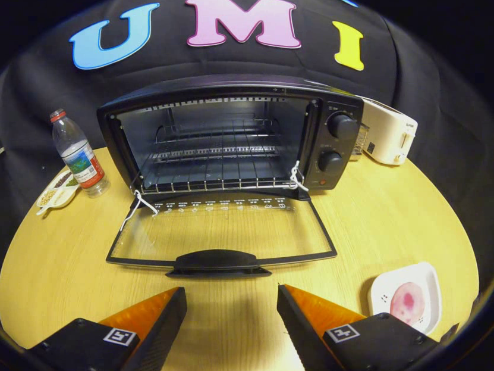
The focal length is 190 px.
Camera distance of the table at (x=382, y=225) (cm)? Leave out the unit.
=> 26.1
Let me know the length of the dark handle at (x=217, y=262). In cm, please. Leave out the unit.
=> 9.4
